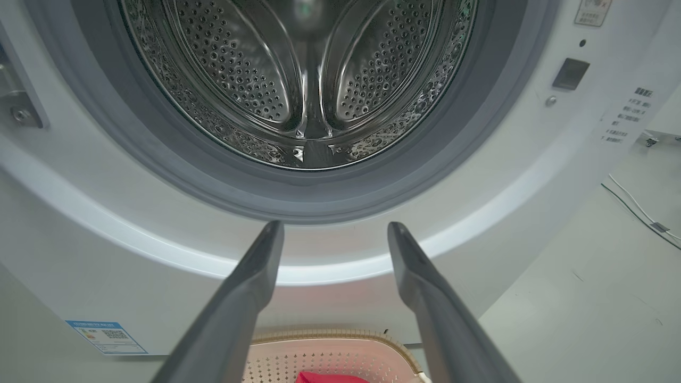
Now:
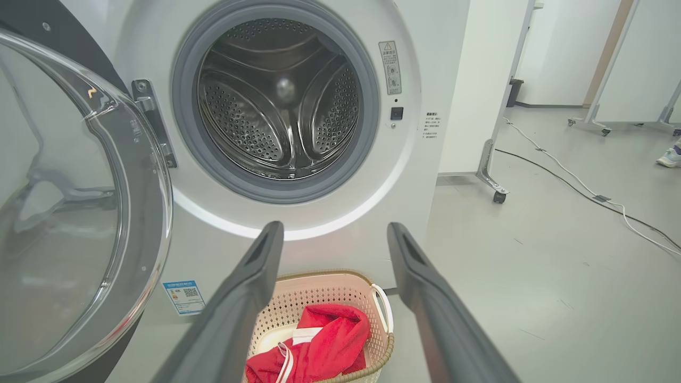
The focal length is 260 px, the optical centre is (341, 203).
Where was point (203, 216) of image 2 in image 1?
[117, 234]
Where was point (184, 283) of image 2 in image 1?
[101, 324]
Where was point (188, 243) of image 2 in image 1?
[97, 273]
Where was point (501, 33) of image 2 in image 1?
out of view
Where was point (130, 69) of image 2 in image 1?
out of view
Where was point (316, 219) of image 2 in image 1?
[341, 255]
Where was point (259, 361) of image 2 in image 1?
out of view
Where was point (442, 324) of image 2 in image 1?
on the gripper
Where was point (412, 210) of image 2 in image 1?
[509, 257]
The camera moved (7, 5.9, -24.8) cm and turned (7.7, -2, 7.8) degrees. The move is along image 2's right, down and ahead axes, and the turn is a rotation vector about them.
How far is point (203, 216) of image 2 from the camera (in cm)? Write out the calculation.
Match in image 1: (117, 234)
Lens distortion: too large to triangulate
Depth ≈ 46.8 cm
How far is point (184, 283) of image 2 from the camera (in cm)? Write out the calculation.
Match in image 1: (101, 324)
Lens distortion: too large to triangulate
Depth ≈ 54.4 cm
